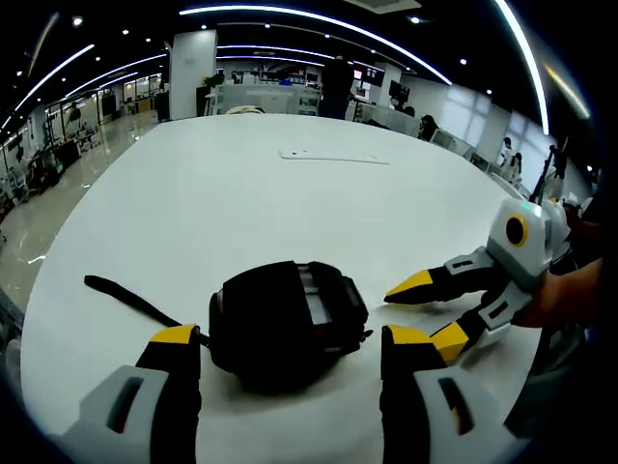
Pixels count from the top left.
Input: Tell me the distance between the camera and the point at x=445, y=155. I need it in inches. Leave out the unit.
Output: 38.3
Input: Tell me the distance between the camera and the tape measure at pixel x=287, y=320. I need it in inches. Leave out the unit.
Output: 3.0
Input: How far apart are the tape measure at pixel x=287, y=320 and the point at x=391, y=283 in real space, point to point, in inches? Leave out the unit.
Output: 6.2
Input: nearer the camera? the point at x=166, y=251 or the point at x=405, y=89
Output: point at x=166, y=251
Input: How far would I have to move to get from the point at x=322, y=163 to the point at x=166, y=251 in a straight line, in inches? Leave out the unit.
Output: 13.3
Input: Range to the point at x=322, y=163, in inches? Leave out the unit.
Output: 16.1
